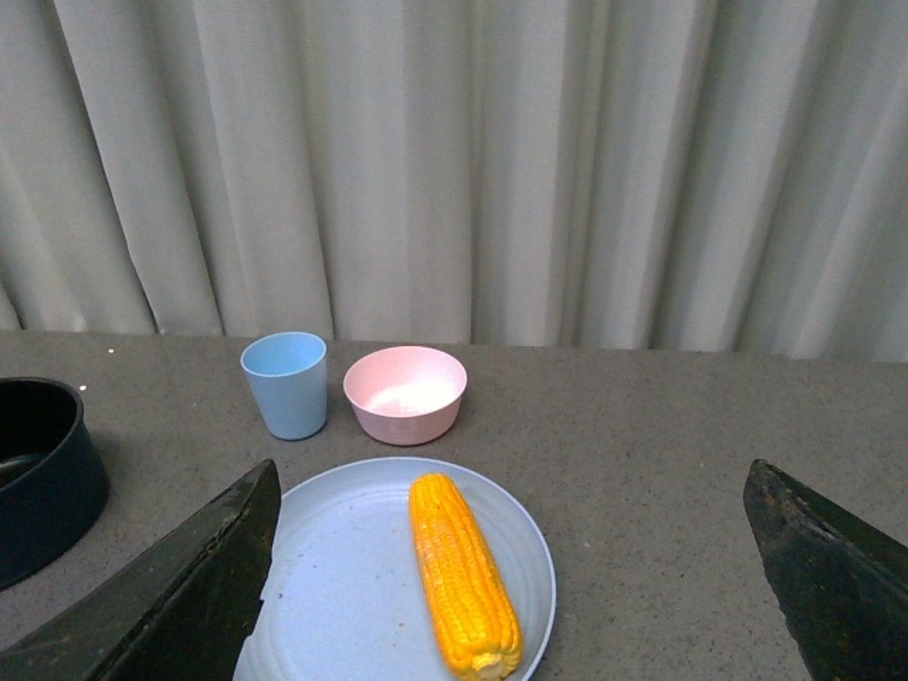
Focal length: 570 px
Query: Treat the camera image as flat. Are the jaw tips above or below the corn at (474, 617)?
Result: above
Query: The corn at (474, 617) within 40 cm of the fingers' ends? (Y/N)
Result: Y
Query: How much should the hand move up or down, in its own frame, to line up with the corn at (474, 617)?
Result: down 23.0 cm
